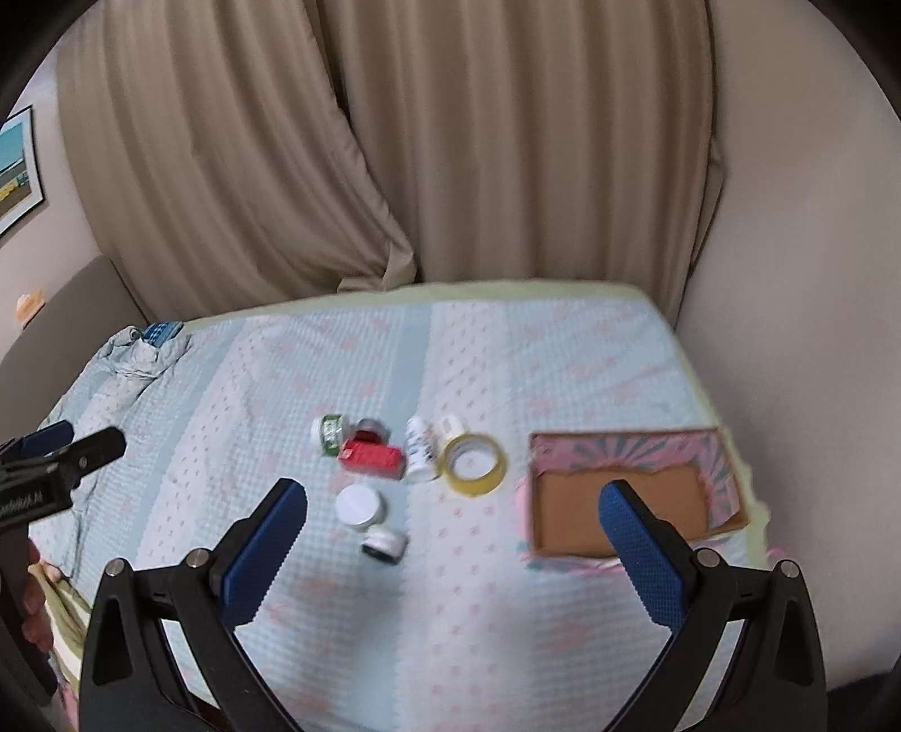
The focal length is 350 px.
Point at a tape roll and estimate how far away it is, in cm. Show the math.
Pixel: (473, 461)
Opposite edges: (474, 433), (474, 496)
Size in pixels = 496 - 433 = 63 px
Real size ~ 10.0 cm
Depth = focal length * real size / size in pixels = 350 * 10.0 / 63 = 55.6 cm
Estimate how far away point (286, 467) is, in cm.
56.9
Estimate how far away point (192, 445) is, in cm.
61.3
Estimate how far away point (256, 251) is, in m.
0.901
